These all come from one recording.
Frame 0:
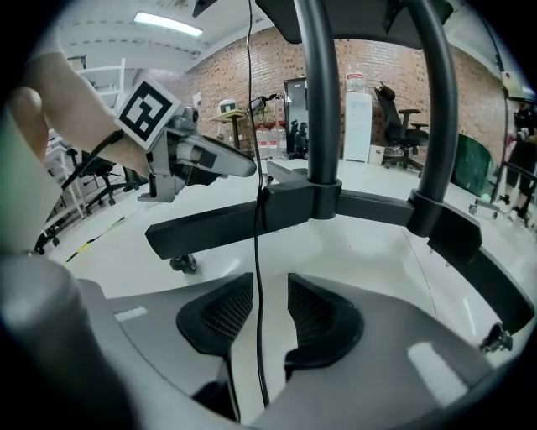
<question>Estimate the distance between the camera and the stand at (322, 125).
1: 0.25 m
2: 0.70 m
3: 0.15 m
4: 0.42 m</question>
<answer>3</answer>
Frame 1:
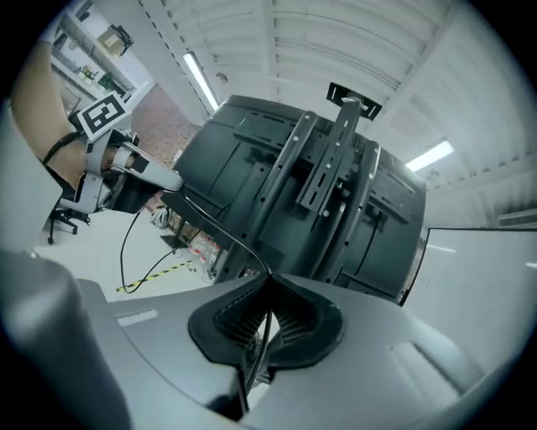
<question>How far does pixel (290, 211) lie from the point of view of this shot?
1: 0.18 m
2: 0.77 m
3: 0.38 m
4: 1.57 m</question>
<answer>3</answer>
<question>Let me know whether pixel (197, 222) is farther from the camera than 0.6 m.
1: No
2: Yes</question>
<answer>1</answer>
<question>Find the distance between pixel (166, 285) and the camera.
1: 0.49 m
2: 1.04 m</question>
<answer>2</answer>
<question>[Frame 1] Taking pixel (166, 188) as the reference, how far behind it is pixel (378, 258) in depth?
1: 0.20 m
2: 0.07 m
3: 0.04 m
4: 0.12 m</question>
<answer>1</answer>
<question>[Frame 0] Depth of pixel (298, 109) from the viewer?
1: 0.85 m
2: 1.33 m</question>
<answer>2</answer>
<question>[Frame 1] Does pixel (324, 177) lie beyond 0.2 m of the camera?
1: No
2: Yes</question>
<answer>2</answer>
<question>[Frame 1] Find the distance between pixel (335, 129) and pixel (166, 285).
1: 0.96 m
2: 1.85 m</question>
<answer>2</answer>
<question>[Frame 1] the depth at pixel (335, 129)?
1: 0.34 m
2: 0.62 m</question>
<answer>1</answer>
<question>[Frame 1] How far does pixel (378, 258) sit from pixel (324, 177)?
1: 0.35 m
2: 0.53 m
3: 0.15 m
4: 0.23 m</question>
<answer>1</answer>
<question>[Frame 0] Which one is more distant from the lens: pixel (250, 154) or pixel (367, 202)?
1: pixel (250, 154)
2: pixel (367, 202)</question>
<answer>1</answer>
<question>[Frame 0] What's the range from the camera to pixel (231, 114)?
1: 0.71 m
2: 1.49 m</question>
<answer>2</answer>
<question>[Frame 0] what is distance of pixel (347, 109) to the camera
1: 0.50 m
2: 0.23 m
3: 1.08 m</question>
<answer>3</answer>
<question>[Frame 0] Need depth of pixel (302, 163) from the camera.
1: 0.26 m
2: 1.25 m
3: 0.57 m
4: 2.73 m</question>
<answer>2</answer>
